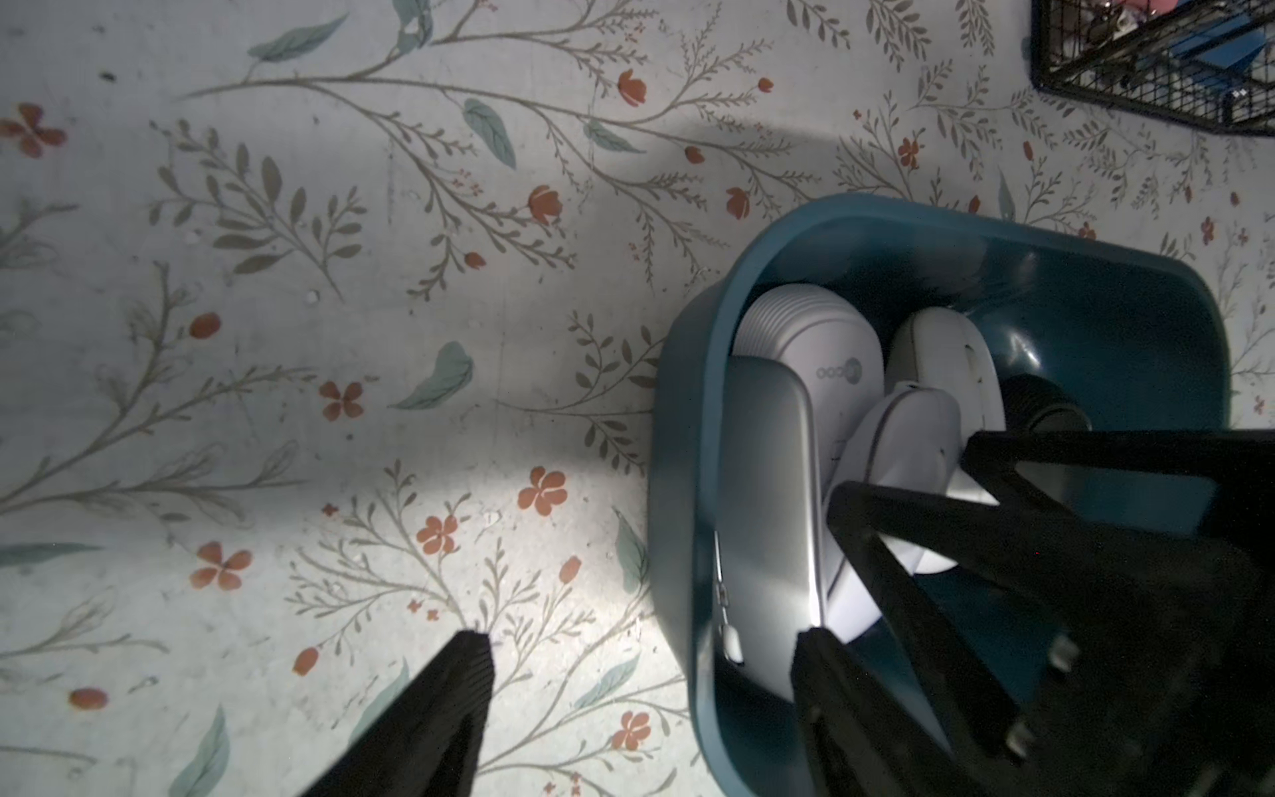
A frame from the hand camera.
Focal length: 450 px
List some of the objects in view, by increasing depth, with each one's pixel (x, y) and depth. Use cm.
white plastic device: [830, 347]; 15.6 cm
white plastic device: [938, 348]; 18.2 cm

